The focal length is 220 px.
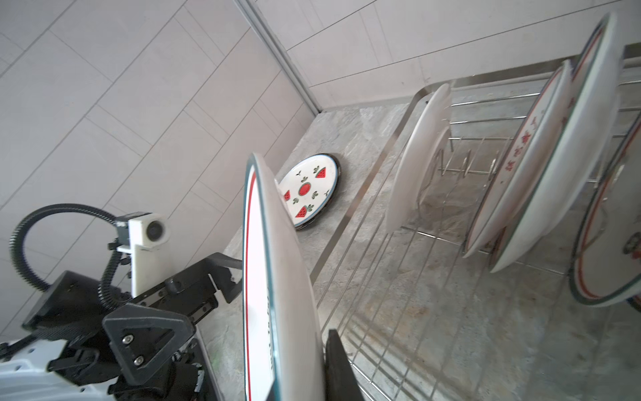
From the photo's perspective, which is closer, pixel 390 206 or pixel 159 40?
pixel 390 206

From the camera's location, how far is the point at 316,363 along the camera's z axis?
67 millimetres

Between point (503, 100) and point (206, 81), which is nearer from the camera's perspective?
point (503, 100)

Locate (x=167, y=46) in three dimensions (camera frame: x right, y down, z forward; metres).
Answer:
(-0.356, -0.400, 0.567)

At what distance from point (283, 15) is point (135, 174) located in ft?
1.816

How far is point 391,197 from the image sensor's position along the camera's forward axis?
0.242 metres

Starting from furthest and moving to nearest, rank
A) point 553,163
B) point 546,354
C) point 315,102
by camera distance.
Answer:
point 315,102, point 546,354, point 553,163

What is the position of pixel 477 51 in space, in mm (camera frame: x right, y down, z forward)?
(307, -278, 407)

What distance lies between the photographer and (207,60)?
62.1 cm

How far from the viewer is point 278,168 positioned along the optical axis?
820 mm

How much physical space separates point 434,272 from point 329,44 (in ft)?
1.885

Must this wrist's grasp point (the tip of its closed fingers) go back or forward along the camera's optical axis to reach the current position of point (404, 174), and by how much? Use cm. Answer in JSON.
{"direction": "forward", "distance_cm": 13.9}

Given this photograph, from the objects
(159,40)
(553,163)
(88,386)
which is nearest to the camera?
(553,163)

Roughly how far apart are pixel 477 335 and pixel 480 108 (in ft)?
1.191

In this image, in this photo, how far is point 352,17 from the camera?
49.3 centimetres

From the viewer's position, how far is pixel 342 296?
1.246ft

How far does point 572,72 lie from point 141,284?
1.363ft

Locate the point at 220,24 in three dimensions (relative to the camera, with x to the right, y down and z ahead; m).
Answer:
(-0.242, -0.491, 0.618)

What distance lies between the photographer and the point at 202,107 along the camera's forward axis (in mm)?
640

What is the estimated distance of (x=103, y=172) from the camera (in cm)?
55.5

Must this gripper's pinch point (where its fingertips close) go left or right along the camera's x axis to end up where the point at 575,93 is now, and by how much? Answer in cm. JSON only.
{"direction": "right", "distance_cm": 18.2}

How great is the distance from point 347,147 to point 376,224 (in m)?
0.252

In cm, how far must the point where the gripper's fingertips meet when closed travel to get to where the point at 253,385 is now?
12.1

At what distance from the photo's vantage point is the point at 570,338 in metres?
0.213

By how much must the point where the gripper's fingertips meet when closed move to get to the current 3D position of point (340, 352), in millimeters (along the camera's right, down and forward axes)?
(12, -6, -15)

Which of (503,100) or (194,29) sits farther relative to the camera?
(194,29)

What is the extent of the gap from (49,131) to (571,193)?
827mm
